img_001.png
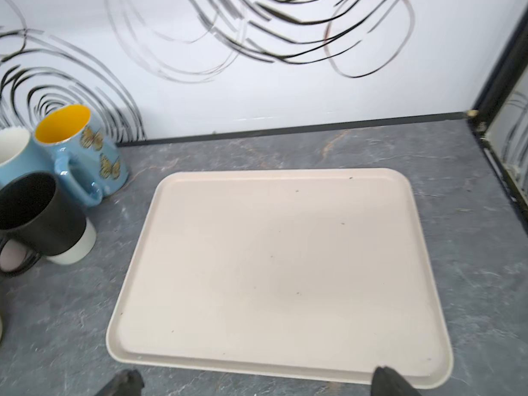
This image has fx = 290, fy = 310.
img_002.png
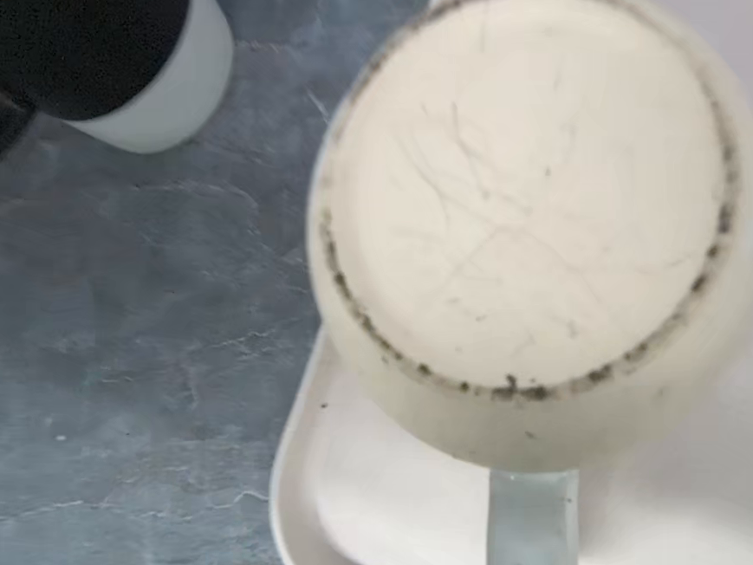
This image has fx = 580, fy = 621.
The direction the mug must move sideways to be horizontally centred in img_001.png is right.
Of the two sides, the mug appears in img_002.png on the right.
